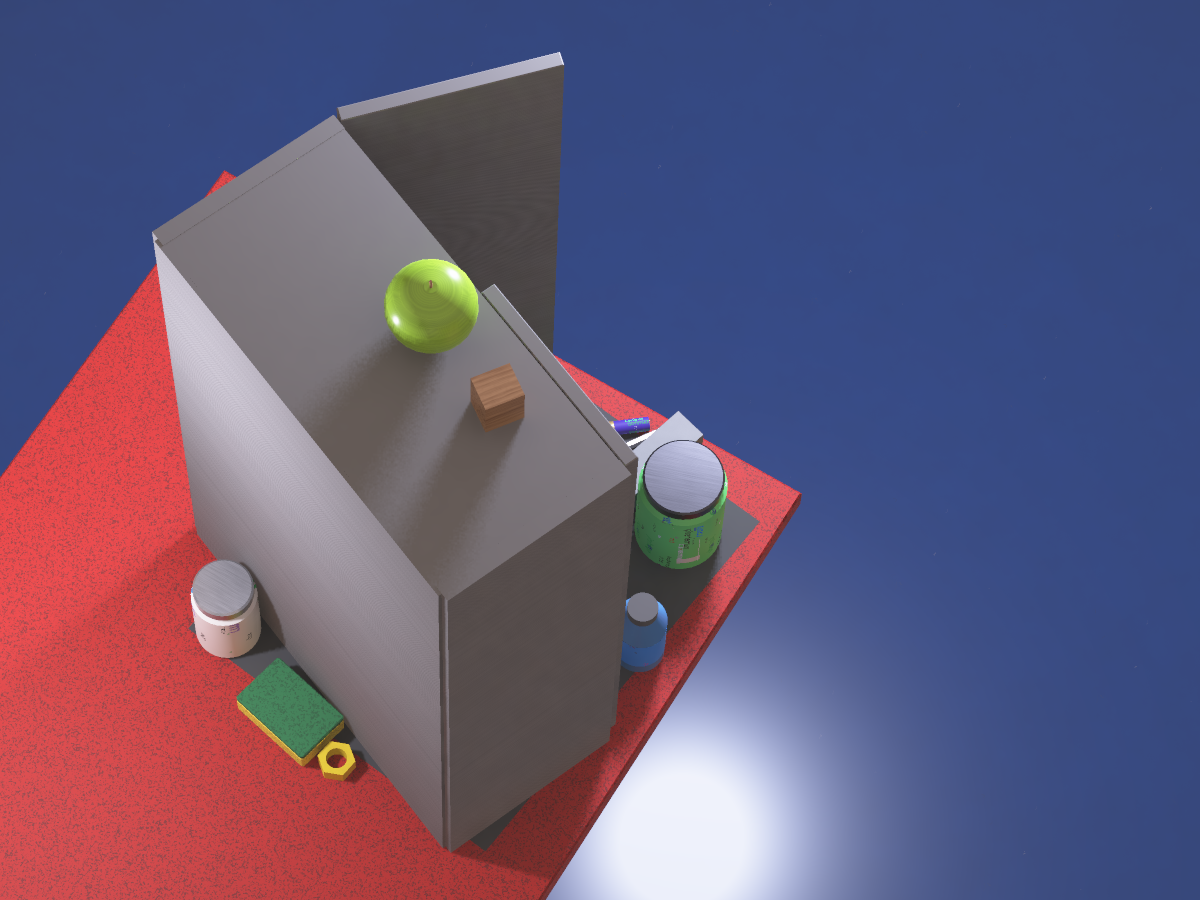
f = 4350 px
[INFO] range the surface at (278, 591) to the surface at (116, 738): 0.8 ft.
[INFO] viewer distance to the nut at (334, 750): 13.8 ft.
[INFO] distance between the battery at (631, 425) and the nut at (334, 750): 1.5 ft.
